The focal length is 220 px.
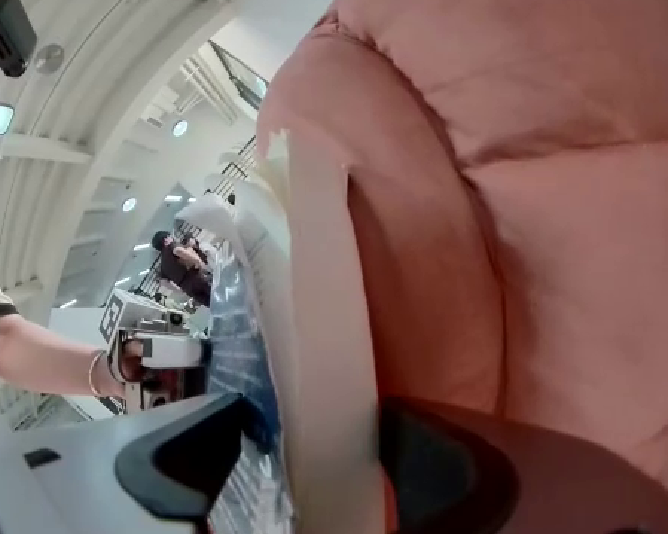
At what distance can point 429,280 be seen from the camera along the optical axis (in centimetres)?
12.3

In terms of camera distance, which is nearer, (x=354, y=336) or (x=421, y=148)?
(x=354, y=336)

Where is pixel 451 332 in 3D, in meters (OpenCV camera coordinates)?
(0.066, 0.035, 0.117)

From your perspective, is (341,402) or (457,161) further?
(457,161)

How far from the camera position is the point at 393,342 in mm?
116

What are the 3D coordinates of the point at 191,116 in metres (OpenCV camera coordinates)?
(-3.992, -4.551, 5.230)

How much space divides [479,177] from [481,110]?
1.45 inches

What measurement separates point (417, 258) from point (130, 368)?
10.29 inches

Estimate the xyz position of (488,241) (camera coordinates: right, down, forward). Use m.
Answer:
(0.092, -0.016, 0.123)

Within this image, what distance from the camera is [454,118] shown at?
117 mm

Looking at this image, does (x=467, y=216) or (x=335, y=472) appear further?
(x=467, y=216)

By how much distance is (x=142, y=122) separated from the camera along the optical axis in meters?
4.008

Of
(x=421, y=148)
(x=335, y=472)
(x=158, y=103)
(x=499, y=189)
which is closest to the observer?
(x=335, y=472)

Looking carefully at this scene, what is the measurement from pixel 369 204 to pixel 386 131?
2.01 inches

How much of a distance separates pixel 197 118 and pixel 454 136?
7.877 metres

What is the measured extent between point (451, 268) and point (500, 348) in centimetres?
5.7

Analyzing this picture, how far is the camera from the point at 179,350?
0.155m

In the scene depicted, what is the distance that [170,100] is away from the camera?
4137 millimetres

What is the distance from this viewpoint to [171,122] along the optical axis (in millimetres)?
4923

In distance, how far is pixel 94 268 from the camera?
4614 mm

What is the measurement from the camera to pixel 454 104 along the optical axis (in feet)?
0.365

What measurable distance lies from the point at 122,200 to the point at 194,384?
8.098 meters

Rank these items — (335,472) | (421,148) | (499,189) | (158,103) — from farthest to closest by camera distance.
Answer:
(158,103) → (421,148) → (499,189) → (335,472)
